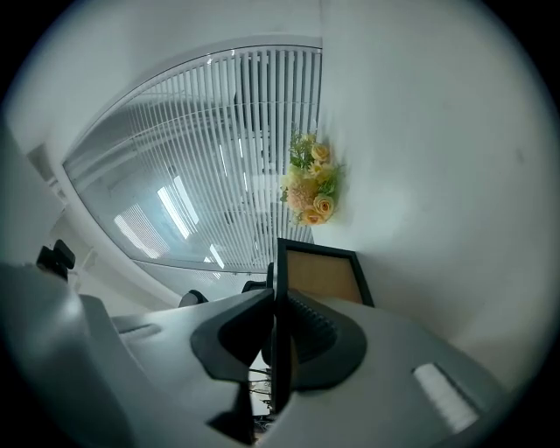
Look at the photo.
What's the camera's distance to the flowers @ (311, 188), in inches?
about 10.2 inches
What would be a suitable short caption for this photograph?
Gripper facing flowers and window blinds
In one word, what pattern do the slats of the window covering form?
Stripes
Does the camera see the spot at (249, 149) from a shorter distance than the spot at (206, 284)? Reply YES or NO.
YES
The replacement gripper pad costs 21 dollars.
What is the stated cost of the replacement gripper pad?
The replacement gripper pad costs 21 dollars.
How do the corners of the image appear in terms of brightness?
Dark, nearly black
